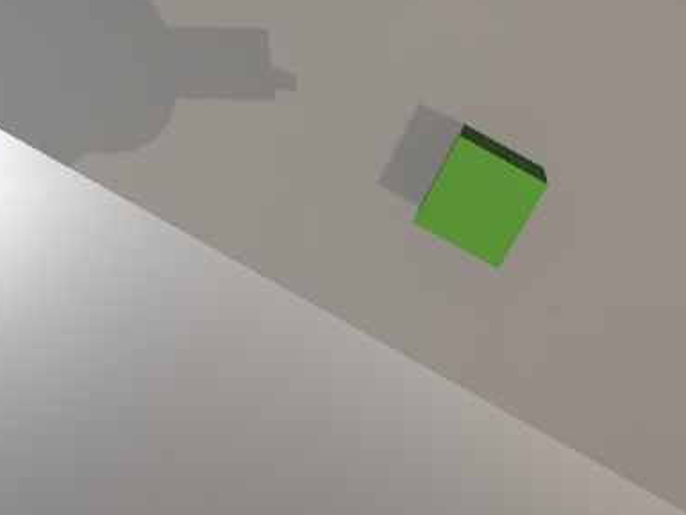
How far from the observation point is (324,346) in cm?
31.6

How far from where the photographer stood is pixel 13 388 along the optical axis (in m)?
0.346

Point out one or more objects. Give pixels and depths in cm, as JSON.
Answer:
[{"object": "block", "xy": [481, 197], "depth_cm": 25.7}]

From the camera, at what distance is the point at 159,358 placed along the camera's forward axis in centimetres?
33.0

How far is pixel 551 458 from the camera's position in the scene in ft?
1.022

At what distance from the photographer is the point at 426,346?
0.307 meters

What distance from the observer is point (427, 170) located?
0.950 feet

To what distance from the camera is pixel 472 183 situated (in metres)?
0.257

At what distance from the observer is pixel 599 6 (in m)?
0.264
